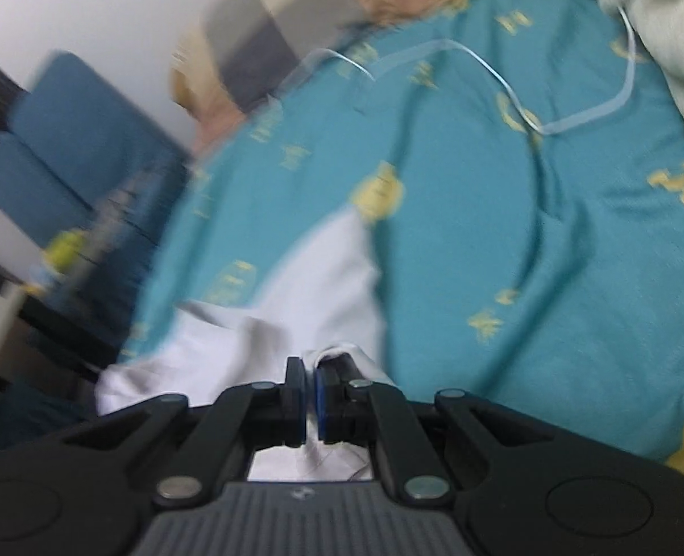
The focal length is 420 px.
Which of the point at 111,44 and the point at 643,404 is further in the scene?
the point at 111,44

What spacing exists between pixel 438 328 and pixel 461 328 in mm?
18

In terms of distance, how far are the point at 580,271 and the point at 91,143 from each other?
4.454ft

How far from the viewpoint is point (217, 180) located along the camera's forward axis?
694mm

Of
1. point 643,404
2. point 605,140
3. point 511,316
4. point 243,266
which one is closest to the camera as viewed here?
point 643,404

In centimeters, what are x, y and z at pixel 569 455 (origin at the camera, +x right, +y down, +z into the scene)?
(3.9, 3.0, 6.0)

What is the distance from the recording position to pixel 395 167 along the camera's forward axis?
0.401 metres

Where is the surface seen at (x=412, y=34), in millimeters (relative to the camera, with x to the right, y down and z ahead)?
(118, -379, 582)

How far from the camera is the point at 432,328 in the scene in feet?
0.895

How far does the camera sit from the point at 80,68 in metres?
0.991

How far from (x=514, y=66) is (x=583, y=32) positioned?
0.304 feet

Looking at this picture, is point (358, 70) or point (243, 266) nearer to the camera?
point (243, 266)

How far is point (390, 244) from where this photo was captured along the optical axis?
1.131 feet

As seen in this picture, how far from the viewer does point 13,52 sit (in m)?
0.912

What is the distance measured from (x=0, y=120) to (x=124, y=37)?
2.434 feet

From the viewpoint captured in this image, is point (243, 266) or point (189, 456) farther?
point (243, 266)

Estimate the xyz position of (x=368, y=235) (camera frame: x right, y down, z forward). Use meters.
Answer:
(0.022, -0.034, 0.345)

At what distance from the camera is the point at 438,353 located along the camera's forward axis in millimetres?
258

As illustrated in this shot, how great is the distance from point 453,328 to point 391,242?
10.8cm

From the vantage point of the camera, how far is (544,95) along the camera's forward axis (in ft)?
1.103

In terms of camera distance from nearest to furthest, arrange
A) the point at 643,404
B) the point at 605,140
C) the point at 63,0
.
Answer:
1. the point at 643,404
2. the point at 605,140
3. the point at 63,0

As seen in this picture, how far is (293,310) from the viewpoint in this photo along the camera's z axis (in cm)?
32.2

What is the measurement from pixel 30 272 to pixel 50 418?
871 mm
